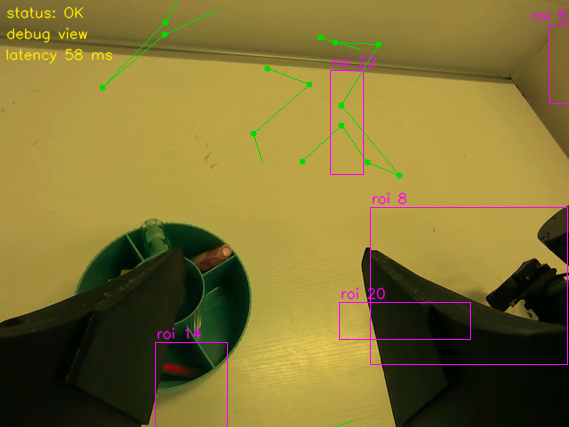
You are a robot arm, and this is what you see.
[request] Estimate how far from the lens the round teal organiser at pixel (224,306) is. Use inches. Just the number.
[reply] 14.7
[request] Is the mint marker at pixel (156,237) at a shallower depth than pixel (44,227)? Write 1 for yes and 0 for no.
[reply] 1
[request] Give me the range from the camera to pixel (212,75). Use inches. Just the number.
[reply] 23.5
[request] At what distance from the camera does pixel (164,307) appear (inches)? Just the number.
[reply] 5.0
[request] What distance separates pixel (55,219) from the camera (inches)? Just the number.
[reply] 16.1
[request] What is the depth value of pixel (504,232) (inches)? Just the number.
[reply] 21.9
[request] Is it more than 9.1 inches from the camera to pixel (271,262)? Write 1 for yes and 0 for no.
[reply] 1
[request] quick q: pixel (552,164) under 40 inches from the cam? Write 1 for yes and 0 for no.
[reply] 1
